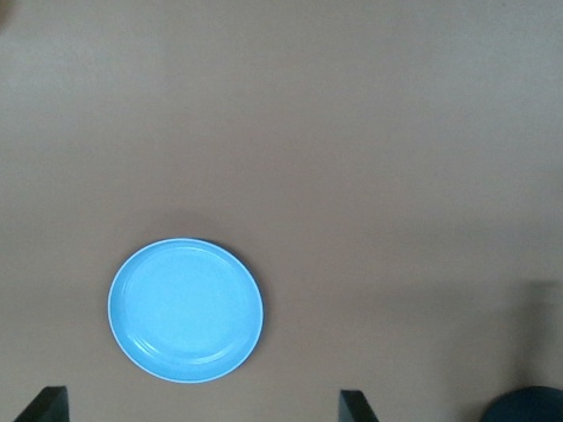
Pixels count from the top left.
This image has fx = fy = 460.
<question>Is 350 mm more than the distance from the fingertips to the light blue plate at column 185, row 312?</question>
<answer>no</answer>
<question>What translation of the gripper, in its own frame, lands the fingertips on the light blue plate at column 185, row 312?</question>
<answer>left by 54 mm; down by 94 mm; forward by 434 mm</answer>
